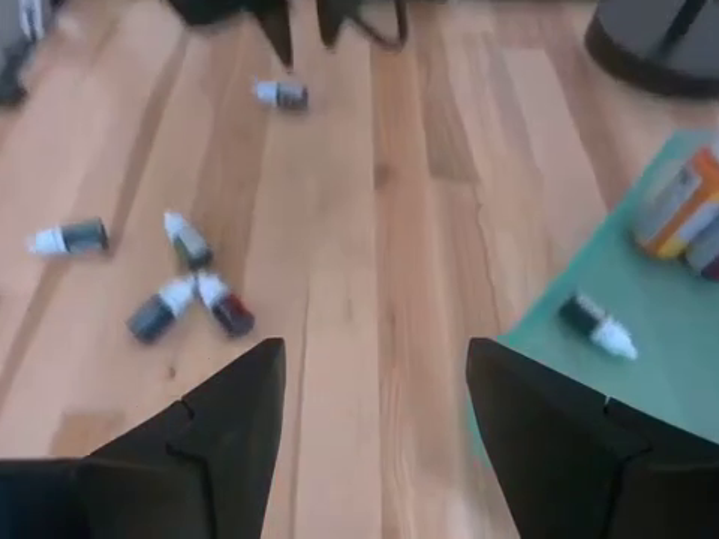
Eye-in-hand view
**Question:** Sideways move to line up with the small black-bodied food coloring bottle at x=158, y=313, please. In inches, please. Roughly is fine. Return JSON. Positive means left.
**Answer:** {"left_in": 4}

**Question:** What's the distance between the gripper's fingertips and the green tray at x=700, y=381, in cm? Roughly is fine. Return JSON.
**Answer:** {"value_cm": 28}

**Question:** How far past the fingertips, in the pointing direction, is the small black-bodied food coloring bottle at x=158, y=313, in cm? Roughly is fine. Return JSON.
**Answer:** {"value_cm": 16}

